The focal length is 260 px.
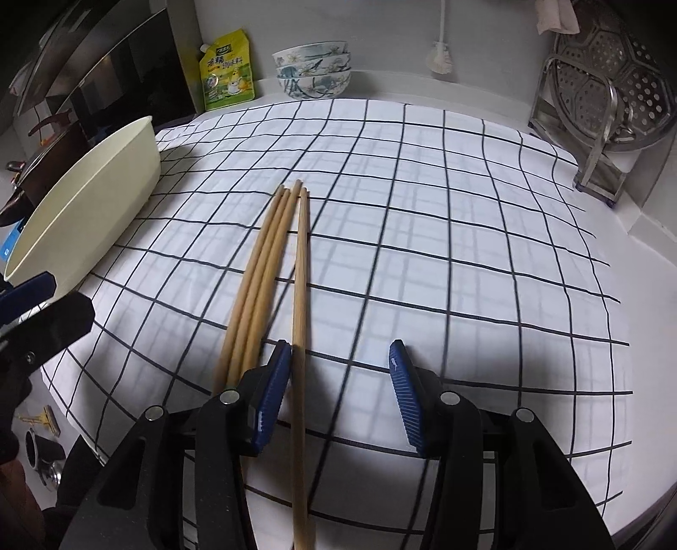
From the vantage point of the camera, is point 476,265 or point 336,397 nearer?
point 336,397

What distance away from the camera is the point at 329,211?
18.4 cm

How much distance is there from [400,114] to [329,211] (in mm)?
178

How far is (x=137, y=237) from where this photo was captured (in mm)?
193

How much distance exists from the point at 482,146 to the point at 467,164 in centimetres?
4.8

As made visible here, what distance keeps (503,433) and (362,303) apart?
0.322 feet

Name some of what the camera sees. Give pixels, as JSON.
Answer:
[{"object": "basin", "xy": [85, 212]}]

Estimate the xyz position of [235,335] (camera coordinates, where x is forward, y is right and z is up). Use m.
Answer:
(0.135, -0.058, -0.026)

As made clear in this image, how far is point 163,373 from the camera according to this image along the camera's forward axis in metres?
0.123

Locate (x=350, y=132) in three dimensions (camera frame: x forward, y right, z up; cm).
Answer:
(25.8, 1.3, 17.7)

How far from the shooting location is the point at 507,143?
0.214 metres

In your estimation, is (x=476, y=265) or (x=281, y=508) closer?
(x=281, y=508)

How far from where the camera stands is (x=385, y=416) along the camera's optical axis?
109 millimetres

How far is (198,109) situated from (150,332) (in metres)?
0.520

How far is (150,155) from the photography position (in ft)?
0.663

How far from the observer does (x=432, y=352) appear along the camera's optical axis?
12.4 cm

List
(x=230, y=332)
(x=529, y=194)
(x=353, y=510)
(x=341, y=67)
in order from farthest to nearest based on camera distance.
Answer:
(x=341, y=67) > (x=529, y=194) > (x=230, y=332) > (x=353, y=510)

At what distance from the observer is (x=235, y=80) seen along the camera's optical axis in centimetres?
36.5
